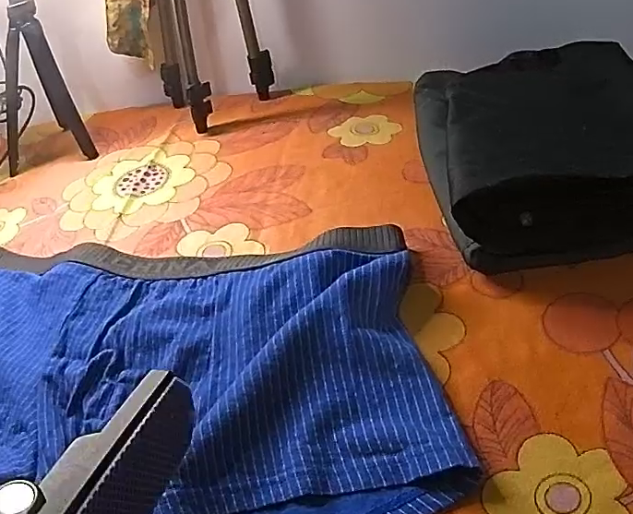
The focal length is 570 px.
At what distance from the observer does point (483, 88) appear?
1.455 ft

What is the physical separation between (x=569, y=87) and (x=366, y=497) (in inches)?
13.79

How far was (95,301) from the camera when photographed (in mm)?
362

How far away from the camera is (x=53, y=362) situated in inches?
12.46

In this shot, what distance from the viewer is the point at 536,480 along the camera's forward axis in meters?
0.234

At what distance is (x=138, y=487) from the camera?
0.091 meters

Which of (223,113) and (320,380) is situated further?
(223,113)

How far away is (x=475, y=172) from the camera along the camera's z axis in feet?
1.064

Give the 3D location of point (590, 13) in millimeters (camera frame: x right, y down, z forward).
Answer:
(297, -272, 535)

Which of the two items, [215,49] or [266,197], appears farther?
[215,49]

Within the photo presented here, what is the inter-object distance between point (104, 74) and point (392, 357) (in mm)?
533

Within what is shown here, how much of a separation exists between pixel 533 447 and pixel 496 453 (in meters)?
0.019

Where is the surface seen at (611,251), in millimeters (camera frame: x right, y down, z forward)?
(192, -2, 337)

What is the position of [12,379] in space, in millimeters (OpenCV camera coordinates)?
(-189, 76, 307)

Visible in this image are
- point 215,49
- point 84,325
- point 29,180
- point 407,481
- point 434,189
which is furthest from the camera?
point 215,49

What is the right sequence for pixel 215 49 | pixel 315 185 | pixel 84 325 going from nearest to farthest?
1. pixel 84 325
2. pixel 315 185
3. pixel 215 49

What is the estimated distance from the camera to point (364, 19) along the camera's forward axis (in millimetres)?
573

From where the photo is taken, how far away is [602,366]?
0.275 meters

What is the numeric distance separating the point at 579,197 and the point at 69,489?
31.4 centimetres

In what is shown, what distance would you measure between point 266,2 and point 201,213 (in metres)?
0.269

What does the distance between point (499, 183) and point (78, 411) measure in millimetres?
273

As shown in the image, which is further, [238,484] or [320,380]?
[320,380]

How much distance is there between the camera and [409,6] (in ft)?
1.831
